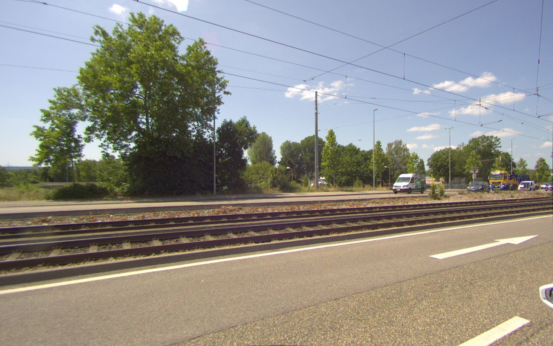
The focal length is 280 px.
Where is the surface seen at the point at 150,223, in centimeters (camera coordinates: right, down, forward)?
(-439, 158, 973)

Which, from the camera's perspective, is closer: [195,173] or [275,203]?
[275,203]

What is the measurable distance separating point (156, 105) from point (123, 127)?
3704mm

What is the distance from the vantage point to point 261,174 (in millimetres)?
36567

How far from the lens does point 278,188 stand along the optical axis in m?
31.5

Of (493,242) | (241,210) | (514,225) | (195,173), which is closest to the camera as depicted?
(493,242)

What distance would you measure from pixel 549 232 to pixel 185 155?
24.1 m

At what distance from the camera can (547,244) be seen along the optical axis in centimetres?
641

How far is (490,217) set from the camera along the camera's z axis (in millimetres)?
10467

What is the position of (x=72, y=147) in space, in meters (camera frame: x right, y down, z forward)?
(-15.03, -1.92, 20.69)

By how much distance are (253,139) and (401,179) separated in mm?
20417

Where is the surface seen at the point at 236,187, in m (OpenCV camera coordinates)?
(-4.25, 1.21, 28.58)

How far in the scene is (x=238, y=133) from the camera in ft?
94.3

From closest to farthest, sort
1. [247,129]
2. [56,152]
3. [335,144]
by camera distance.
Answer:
[56,152], [247,129], [335,144]

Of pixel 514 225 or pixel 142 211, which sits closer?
pixel 514 225

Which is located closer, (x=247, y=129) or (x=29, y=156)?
(x=29, y=156)

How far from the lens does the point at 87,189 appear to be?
71.5 ft

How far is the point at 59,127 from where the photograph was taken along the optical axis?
1976cm

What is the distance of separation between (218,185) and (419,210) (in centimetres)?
1980

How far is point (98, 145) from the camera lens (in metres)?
22.5

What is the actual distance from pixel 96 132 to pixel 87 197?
5.56 m

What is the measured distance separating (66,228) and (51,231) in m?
1.29

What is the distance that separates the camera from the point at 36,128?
65.4ft
